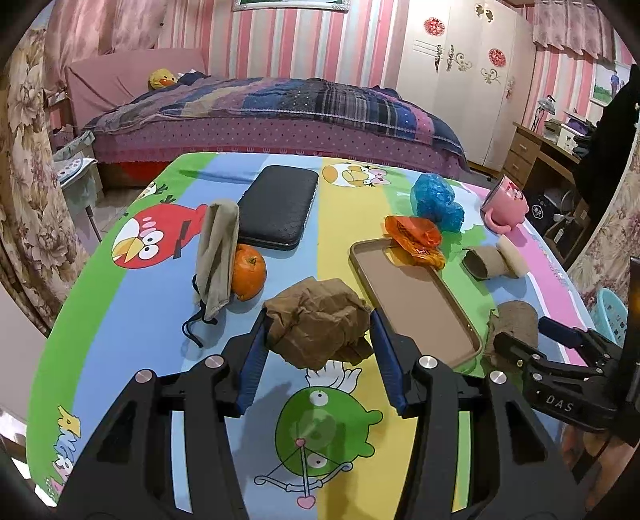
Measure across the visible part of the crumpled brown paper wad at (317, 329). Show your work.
Real size: about 4.4 cm
Endpoints: (315, 279), (320, 370)
Size in pixels = sqrt((320 - 315)^2 + (370 - 279)^2) = 91 px
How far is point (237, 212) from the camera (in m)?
0.176
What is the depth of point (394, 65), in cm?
206.2
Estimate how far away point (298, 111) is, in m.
0.908
